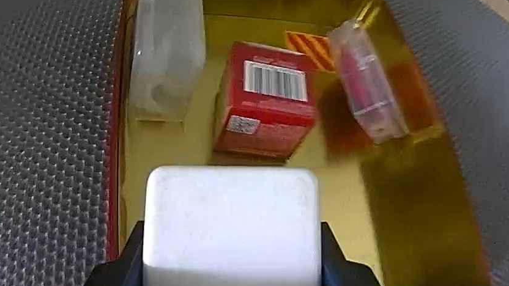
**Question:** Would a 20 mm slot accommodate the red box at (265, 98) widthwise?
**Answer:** nope

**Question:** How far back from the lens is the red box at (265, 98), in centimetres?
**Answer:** It's about 18.0 cm away.

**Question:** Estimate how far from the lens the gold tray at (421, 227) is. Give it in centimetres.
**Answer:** Roughly 19.7 cm from the viewpoint.

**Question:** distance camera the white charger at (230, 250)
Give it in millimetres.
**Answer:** Looks like 91 mm.

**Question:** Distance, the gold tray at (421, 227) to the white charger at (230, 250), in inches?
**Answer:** Close to 6.1 in.

